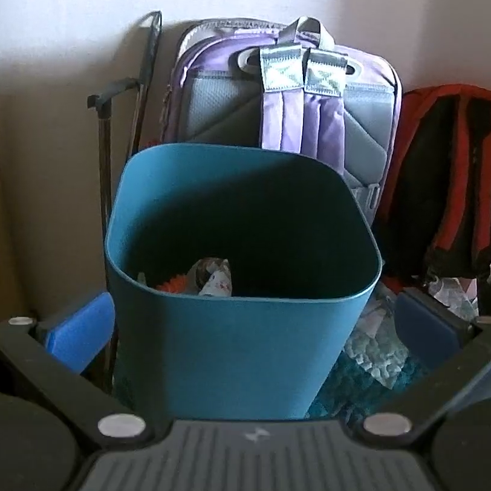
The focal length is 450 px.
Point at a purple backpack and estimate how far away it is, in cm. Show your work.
Location: (248, 83)
Opposite edges: (269, 148), (318, 22)
Size in pixels = √((318 - 269)² + (148 - 22)²) = 135 px
True size ≈ 16.2 cm
Distance from the camera = focal length × true size / size in pixels = 450 × 16.2 / 135 = 54.0 cm
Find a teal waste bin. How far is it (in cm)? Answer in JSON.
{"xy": [254, 353], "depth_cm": 33.5}
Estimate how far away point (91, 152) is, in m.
0.767
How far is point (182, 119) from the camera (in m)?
0.534
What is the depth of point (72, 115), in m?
0.733
